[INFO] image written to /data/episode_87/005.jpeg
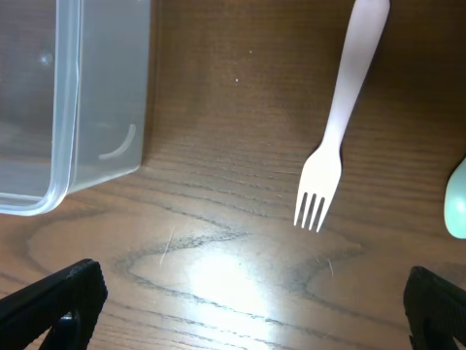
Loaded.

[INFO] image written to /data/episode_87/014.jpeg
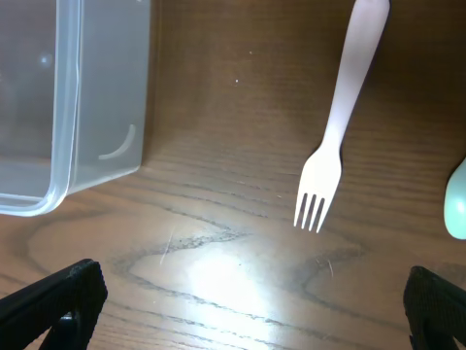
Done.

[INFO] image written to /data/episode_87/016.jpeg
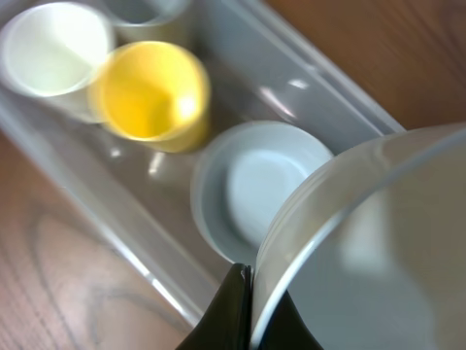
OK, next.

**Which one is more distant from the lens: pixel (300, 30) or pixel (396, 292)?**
Pixel (300, 30)

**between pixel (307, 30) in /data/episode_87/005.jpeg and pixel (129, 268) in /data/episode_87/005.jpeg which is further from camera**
Pixel (129, 268) in /data/episode_87/005.jpeg

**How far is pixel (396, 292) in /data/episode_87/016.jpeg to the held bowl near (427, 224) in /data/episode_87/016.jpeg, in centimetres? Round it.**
Approx. 4cm

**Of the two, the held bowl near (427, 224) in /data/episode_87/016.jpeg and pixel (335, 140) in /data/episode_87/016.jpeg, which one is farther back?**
Pixel (335, 140) in /data/episode_87/016.jpeg

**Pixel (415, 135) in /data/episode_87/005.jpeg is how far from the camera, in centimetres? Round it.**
Approx. 20cm

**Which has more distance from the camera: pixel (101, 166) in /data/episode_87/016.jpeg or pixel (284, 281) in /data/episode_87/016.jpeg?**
Pixel (101, 166) in /data/episode_87/016.jpeg

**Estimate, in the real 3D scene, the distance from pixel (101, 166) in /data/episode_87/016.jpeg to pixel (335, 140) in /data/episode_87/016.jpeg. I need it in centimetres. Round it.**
Approx. 22cm

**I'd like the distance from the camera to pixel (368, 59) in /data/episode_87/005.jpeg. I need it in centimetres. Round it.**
Approx. 20cm

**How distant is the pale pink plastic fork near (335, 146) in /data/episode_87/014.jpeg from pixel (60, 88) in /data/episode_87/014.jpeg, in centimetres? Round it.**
Approx. 16cm

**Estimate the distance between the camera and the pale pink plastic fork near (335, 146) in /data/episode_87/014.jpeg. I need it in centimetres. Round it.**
Approx. 21cm

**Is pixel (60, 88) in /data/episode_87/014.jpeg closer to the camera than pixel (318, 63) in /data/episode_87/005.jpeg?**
Yes

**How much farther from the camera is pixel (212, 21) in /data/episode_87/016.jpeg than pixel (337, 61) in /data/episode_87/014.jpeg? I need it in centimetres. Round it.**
8cm

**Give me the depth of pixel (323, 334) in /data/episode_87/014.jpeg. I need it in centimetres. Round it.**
Approx. 23cm

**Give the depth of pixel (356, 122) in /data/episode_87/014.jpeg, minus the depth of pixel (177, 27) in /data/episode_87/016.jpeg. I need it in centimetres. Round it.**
-5cm

